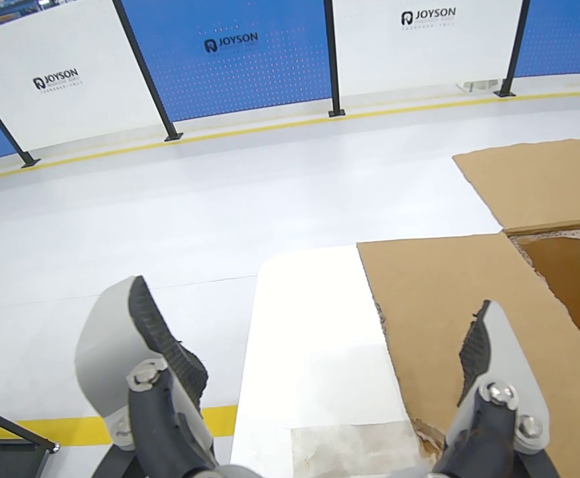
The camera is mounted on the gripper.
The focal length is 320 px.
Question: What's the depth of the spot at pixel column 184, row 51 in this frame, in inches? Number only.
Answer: 102.8

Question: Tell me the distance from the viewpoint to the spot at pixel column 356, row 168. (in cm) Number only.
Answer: 206.3

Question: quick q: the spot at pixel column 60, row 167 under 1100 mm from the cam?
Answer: No.

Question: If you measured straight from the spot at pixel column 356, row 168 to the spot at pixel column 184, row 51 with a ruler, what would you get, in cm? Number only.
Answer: 162.2

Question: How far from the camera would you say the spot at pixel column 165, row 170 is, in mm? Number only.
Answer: 2443

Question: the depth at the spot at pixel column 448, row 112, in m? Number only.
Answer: 2.553

